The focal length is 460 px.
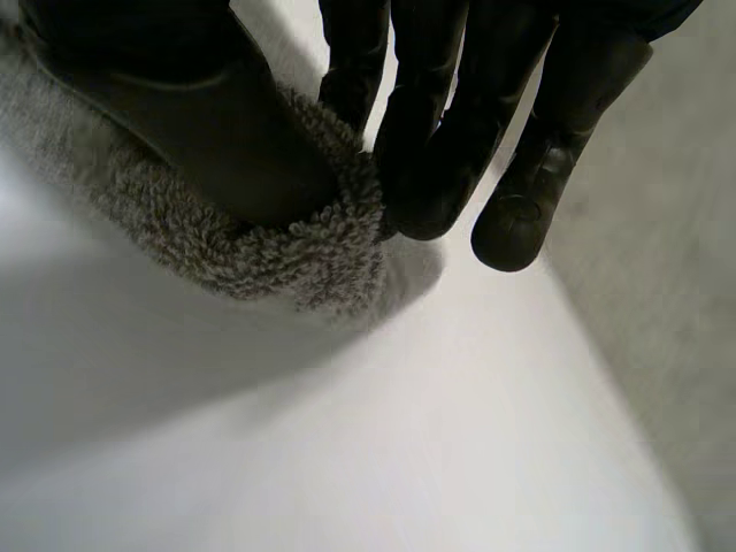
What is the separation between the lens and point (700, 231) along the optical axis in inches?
21.14

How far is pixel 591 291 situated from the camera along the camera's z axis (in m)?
0.61

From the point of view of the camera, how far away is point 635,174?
566 mm

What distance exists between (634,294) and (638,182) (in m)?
0.14

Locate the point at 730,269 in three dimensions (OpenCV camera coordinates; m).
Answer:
(0.430, -0.003, 0.526)

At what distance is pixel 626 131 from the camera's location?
1.853ft

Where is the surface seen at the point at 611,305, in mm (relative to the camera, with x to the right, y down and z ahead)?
(330, 44, 601)

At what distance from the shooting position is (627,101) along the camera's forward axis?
56.0 centimetres

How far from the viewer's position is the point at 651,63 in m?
0.54

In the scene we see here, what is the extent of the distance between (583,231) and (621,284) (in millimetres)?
84

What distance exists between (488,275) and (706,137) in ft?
1.07

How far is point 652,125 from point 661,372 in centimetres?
31.1

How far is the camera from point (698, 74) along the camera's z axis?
1.700 ft

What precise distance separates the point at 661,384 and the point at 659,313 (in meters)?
0.09

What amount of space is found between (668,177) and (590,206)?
92mm

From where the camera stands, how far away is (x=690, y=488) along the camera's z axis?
578 millimetres

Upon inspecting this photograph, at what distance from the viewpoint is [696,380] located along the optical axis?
56.0cm

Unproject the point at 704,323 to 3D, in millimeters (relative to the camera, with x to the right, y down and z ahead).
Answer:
(415, 63, 547)
